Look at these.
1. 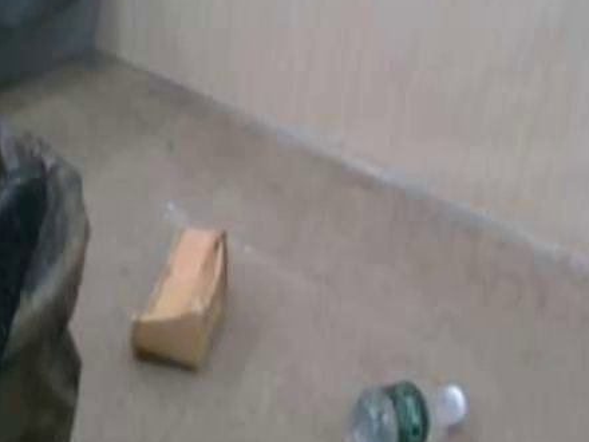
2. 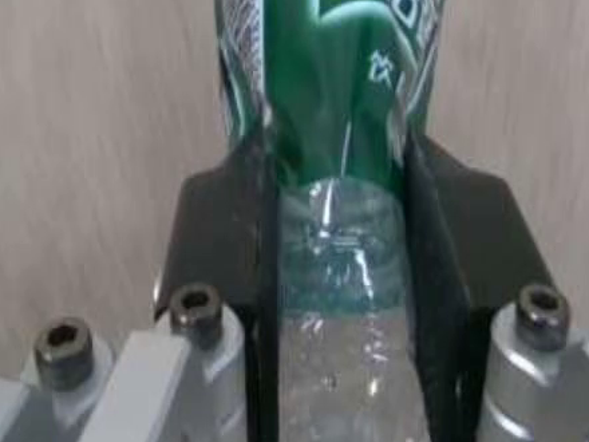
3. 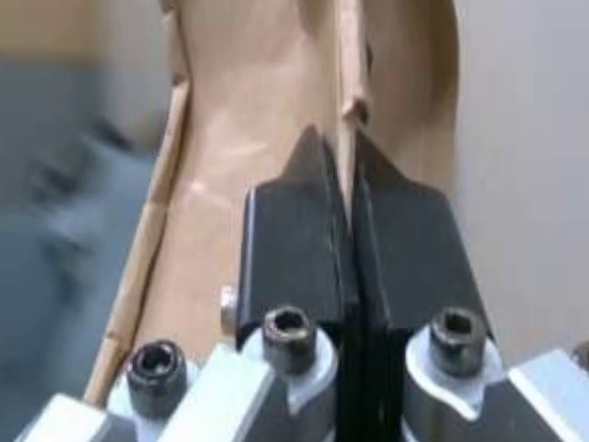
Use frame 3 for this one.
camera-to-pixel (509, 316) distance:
956 mm.
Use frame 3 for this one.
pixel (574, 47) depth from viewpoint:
828 mm.
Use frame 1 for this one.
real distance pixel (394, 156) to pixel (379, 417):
729 mm.
